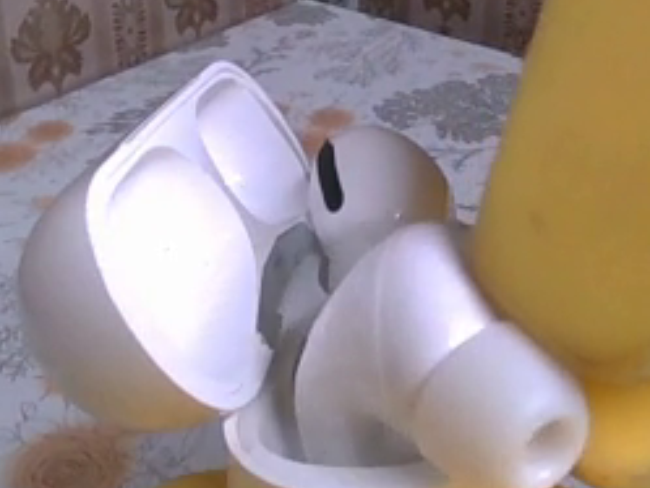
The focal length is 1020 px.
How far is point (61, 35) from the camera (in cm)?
71.3
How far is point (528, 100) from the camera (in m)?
0.069
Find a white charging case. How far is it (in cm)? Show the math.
Pixel: (147, 254)
Endpoints: (95, 167), (268, 363)
Size in pixels = sqrt((268 - 95)**2 + (363 - 167)**2) = 261 px
True size ~ 2.1 cm
Depth = focal length * true size / size in pixels = 1020 * 2.1 / 261 = 8.2 cm
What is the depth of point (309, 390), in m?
0.079
